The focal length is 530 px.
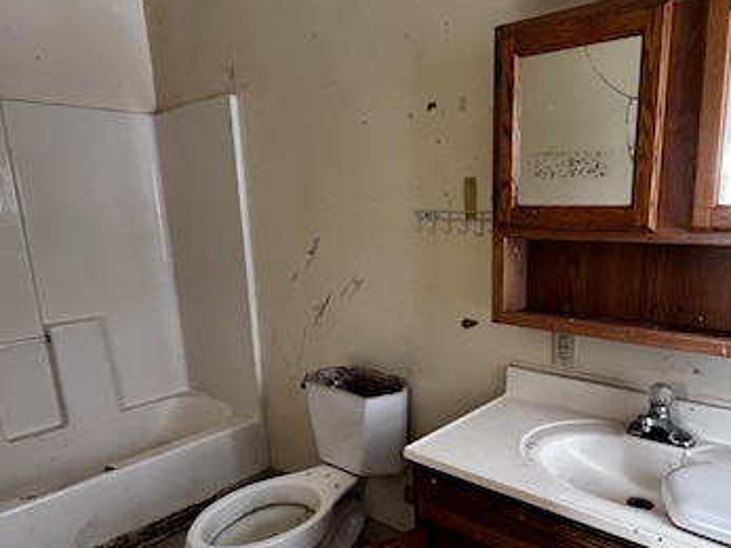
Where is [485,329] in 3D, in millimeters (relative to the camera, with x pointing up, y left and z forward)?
(-167, -362, 1515)

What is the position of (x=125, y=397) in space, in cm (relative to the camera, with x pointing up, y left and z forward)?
(-60, 109, 269)

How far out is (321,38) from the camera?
1907 mm

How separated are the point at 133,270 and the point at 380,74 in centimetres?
162

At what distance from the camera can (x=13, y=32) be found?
245 cm

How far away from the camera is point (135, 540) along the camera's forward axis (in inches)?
86.7

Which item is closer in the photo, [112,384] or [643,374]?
[643,374]

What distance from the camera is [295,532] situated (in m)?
1.55

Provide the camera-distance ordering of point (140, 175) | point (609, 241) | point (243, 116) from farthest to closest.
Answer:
point (140, 175), point (243, 116), point (609, 241)

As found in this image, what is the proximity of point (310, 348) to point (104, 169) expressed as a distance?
1296 millimetres

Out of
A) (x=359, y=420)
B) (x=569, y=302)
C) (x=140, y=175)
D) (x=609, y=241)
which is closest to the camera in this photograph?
(x=609, y=241)

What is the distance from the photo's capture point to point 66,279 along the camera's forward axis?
2.57 m

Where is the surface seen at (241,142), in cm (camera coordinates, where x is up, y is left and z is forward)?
(51, 46, 231)

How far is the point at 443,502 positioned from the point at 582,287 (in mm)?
618

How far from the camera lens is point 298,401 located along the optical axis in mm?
2248

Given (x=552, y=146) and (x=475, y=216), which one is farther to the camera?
(x=475, y=216)

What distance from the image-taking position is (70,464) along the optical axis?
251 centimetres

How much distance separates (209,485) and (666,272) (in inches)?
80.5

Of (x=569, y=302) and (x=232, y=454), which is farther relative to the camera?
(x=232, y=454)

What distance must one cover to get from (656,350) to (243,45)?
6.08 feet

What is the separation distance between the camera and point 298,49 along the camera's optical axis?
6.55 feet

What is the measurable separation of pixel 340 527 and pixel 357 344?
64 centimetres

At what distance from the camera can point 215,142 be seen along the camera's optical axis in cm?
241
